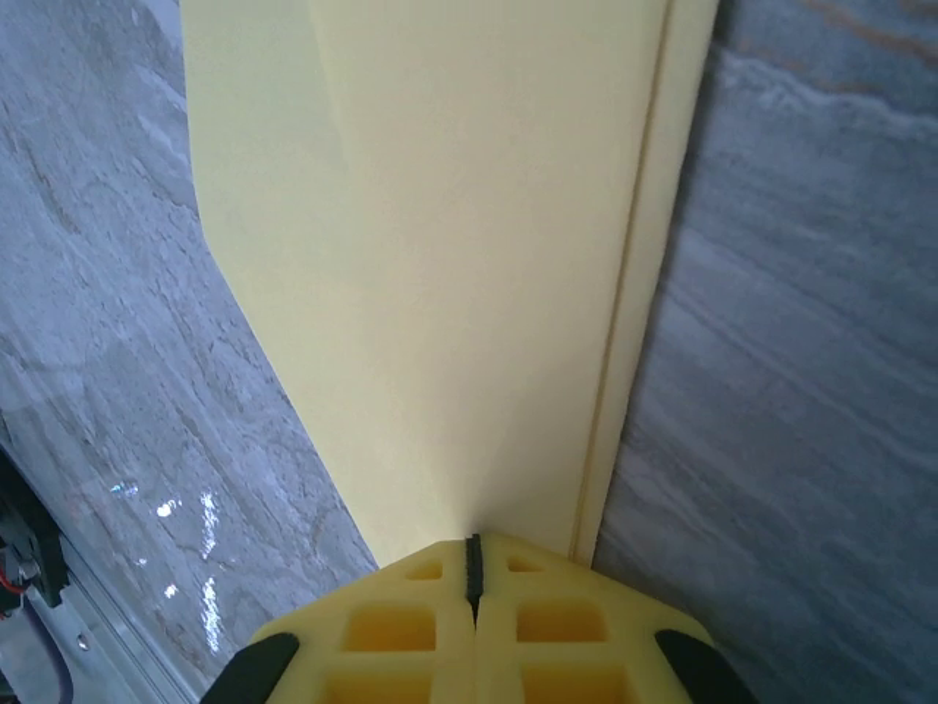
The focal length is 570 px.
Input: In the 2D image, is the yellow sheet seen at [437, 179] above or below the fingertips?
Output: above
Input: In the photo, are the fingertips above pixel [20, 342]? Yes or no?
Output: no
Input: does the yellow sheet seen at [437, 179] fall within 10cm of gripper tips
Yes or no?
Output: yes
